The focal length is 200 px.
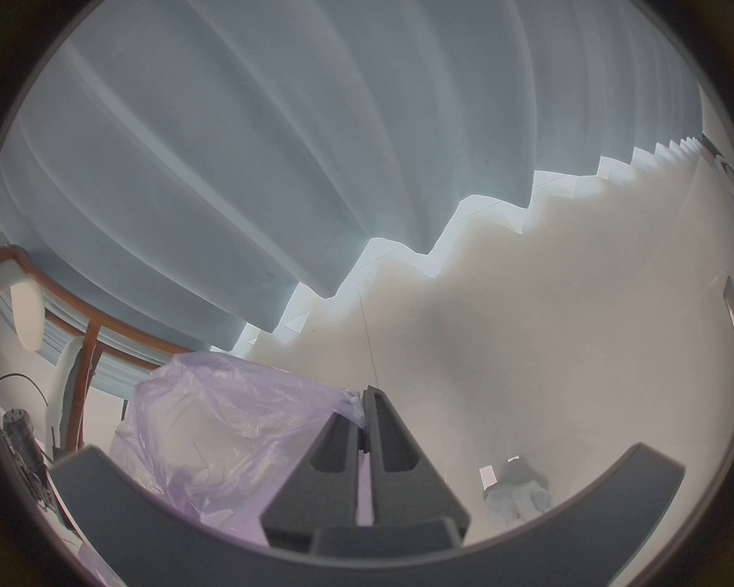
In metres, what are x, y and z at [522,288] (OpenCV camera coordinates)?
(0.225, -0.009, 0.237)

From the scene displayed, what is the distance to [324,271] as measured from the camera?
33.4 centimetres

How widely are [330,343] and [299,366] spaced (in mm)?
86

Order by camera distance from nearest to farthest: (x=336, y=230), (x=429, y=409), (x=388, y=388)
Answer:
1. (x=429, y=409)
2. (x=388, y=388)
3. (x=336, y=230)

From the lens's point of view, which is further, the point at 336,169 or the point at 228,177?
the point at 336,169

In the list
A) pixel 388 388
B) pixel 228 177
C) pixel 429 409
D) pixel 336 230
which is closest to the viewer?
pixel 228 177

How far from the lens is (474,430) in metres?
0.193

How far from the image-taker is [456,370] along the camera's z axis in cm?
23.9

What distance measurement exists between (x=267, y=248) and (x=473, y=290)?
0.312 metres

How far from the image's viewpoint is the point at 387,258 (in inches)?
15.37

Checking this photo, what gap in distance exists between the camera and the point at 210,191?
0.170 meters

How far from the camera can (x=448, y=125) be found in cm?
21.3

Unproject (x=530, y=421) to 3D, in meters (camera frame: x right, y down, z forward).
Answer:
(0.194, 0.149, 0.164)

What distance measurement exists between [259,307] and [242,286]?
0.193ft

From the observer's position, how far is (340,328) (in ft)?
1.209

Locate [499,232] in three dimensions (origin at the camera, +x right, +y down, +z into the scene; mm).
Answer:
(230, -106, 293)

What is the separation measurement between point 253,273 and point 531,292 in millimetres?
471

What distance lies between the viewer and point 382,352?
0.995ft

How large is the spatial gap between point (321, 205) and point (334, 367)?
26.8 cm

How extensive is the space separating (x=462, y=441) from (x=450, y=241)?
12.31 inches

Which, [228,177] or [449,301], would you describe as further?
[449,301]

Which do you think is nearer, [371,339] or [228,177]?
[228,177]

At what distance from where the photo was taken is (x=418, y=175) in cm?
22.4
